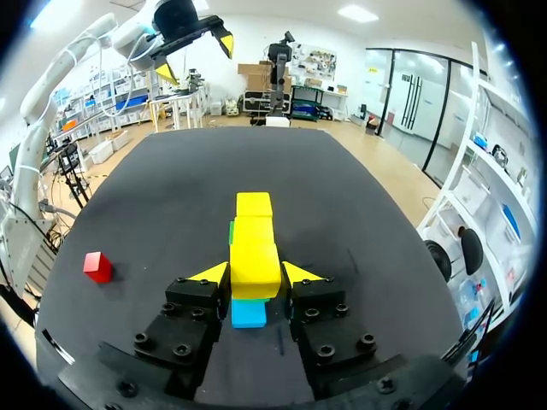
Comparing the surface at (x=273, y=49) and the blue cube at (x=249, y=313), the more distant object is the surface at (x=273, y=49).
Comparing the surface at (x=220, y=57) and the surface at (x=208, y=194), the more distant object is the surface at (x=220, y=57).
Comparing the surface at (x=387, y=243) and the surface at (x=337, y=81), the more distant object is the surface at (x=337, y=81).
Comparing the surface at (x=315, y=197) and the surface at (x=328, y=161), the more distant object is the surface at (x=328, y=161).
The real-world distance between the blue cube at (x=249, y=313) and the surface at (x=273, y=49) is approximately 2.53 m.
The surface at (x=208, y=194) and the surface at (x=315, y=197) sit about 0.19 m from each other.
